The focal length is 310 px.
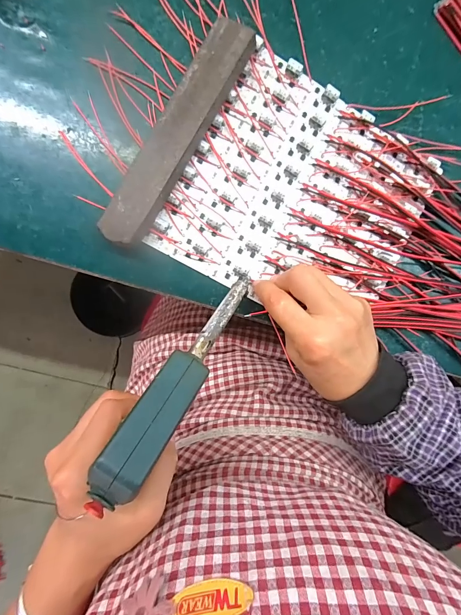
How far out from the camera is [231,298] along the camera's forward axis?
24.0 cm

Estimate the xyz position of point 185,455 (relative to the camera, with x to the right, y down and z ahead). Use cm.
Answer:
(-4.5, 14.8, 30.8)

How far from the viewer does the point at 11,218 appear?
25.3 cm

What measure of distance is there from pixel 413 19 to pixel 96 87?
0.309 meters

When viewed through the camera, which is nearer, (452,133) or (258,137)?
(258,137)

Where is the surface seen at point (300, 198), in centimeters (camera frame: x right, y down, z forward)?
(6.6, -10.3, 29.0)

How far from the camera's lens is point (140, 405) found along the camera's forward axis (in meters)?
0.174

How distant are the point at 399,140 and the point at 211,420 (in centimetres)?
33.2

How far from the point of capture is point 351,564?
171 millimetres

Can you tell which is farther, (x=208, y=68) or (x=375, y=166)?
(x=375, y=166)

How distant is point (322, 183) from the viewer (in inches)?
11.43

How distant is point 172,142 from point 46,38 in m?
0.132

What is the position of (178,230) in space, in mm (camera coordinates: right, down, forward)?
(-47, -68, 274)

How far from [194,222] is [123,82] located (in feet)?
0.418

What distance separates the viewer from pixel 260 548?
7.27 inches

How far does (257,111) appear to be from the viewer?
0.278 meters

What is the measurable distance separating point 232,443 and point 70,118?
0.321m

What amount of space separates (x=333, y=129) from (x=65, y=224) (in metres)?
0.257

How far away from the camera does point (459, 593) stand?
0.166m

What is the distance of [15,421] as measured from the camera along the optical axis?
95.4 cm

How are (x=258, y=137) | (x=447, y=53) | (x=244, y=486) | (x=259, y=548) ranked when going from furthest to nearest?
1. (x=447, y=53)
2. (x=258, y=137)
3. (x=244, y=486)
4. (x=259, y=548)

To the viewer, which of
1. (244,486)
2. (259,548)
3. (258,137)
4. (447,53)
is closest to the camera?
(259,548)

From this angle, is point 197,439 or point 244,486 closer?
point 244,486
